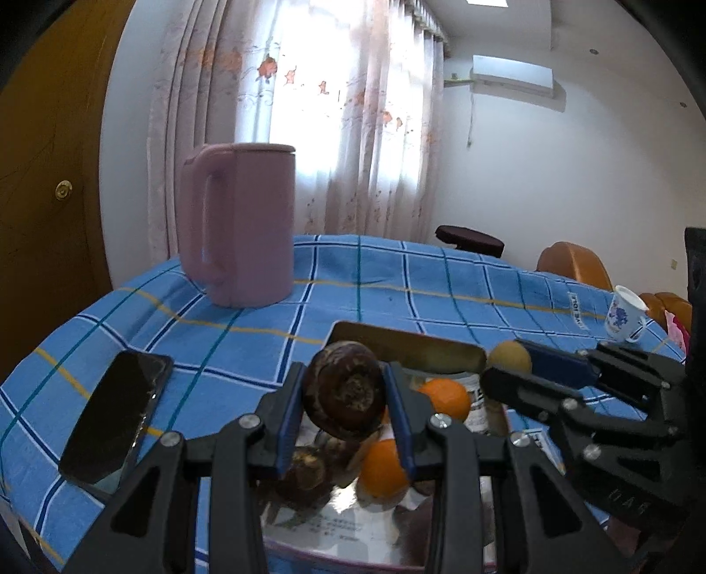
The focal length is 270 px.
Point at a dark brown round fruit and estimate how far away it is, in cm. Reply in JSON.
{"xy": [344, 391], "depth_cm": 9.9}
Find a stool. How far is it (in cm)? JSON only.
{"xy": [470, 241], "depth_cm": 191.6}
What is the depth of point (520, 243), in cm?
212.0
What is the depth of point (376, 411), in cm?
10.2
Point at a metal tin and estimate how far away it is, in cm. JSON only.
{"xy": [406, 349], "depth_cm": 25.2}
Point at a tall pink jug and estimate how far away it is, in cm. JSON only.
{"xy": [241, 225], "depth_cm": 30.0}
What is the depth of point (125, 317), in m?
0.24
